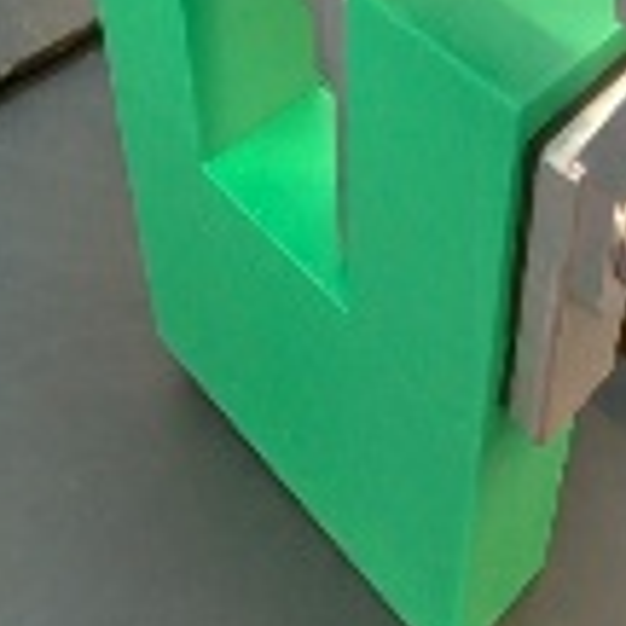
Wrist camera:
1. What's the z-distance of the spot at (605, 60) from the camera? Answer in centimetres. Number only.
12.6
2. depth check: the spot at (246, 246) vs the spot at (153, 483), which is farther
spot at (153, 483)
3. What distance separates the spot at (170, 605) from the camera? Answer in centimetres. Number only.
19.2
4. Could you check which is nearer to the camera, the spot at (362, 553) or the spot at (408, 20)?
spot at (408, 20)
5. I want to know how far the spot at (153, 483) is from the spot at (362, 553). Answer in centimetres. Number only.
5.5
